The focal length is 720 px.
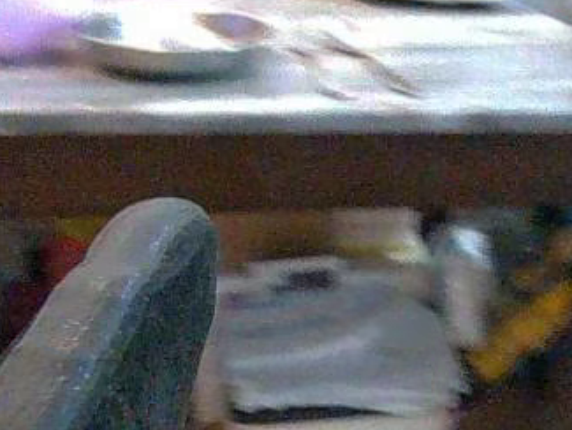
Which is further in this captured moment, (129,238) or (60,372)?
(129,238)

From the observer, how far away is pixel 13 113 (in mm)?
503

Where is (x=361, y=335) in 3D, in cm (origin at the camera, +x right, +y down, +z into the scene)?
(10.8, 17.0, 100.6)

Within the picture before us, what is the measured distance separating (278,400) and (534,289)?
16.11 inches

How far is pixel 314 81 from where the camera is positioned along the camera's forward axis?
0.575 meters

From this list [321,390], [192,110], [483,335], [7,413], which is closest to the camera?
[7,413]

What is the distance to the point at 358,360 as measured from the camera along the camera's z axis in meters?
0.977

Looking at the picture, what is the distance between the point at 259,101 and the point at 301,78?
0.216 feet

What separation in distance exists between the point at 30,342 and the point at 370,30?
28.46 inches

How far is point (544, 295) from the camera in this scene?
1010 millimetres

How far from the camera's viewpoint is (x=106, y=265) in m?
0.083

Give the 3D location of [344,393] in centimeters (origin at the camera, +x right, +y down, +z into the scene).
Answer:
(7.9, 23.7, 95.1)

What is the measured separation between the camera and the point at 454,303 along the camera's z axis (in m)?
1.100

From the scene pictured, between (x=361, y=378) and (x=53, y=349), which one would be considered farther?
(x=361, y=378)

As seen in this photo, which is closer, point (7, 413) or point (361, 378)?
point (7, 413)

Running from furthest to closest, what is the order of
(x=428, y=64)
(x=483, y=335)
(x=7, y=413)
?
(x=483, y=335) → (x=428, y=64) → (x=7, y=413)

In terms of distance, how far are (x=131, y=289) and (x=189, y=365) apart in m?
0.021

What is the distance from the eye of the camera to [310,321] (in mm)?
1040

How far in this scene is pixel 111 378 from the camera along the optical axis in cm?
6.8

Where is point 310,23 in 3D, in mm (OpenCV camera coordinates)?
(28, -206, 771)

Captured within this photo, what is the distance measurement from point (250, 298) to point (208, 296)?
0.999 m

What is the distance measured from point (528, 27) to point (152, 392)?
823 mm

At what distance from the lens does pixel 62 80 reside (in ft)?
1.851
